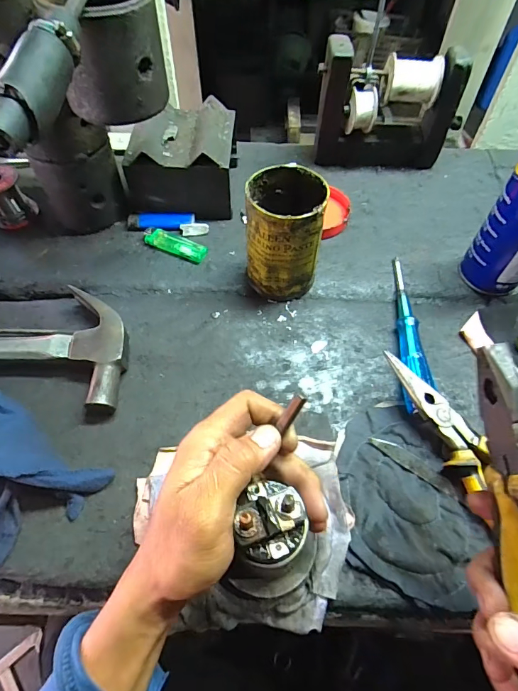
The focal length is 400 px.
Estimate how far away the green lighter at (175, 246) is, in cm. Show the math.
Edge pixels: (144, 234), (205, 257)
True size ≈ 7.7 cm
Size in the image = √((205 − 144)² + (257 − 234)²) = 65 px
Distance from the camera = focal length × true size / size in the image = 400 × 7.7 / 65 = 47.4 cm
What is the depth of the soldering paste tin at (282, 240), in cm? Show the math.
Edge pixels: (286, 163), (286, 301)
True size ≈ 14.0 cm
Size in the image = 301 − 163 = 138 px
Distance from the camera = focal length × true size / size in the image = 400 × 14.0 / 138 = 40.6 cm
